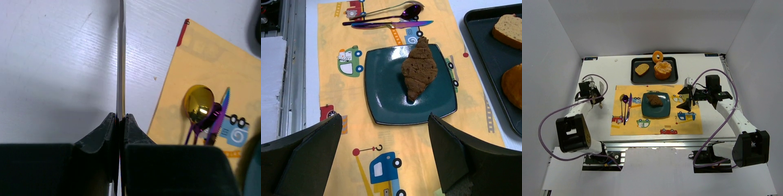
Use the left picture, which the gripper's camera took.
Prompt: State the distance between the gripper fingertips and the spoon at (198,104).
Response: Distance is 5.0 inches.

